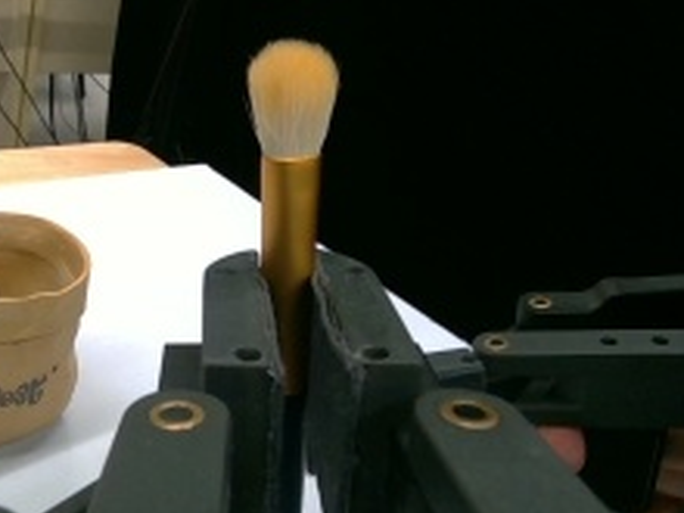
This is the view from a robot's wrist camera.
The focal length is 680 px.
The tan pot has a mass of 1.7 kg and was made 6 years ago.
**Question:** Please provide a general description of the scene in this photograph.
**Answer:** A dark mechanical gripper holds a brush with pale bristles and a gold-coloured ferrule between its jaws. Behind it is a white surface with a tan pot at the left edge of the view. Much of the background is black.

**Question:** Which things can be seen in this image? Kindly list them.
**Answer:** A brush, a dark gripper, a tan pot and a white surface

**Question:** Which sits closer to the camera, the surface at (x=222, y=132) or the makeup brush near (x=290, y=191), in this frame?
**Answer:** the makeup brush near (x=290, y=191)

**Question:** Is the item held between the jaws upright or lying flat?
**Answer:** It is upright.

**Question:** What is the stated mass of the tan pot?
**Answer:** 1.7 kg

**Question:** Along the viewing direction, how far away is the surface at (x=368, y=418)? I need it in inches.
**Answer:** 3.2 inches

